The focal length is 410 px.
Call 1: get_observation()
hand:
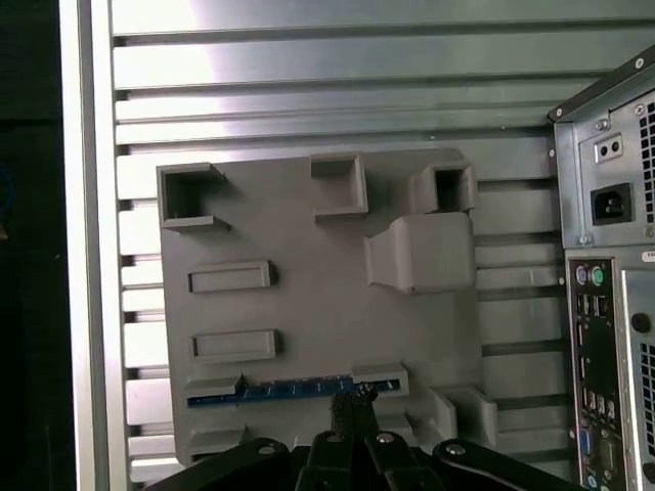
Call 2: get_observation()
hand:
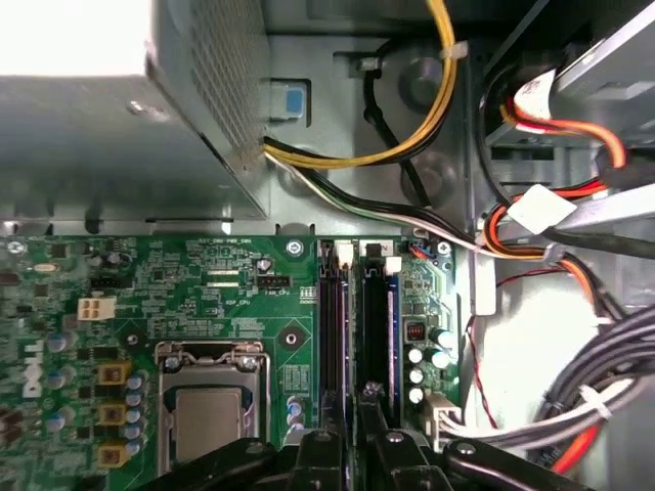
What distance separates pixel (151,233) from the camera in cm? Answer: 20.1 cm
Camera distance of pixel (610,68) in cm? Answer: 13.0 cm
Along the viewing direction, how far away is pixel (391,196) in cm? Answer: 21.1 cm
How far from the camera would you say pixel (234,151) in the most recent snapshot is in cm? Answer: 11.8 cm
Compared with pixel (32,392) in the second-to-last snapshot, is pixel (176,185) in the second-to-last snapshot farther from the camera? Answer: no
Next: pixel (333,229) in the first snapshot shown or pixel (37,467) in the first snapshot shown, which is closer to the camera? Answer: pixel (333,229) in the first snapshot shown
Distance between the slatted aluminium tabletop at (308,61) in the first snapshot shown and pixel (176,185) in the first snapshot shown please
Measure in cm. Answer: 13.1 cm
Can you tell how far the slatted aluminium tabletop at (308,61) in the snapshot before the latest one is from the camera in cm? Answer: 29.3 cm
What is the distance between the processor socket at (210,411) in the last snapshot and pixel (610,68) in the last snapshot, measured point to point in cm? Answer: 20.4 cm
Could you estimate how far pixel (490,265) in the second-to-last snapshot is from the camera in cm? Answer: 29.5 cm
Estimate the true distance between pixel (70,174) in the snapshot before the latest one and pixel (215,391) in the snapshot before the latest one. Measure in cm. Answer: 18.3 cm
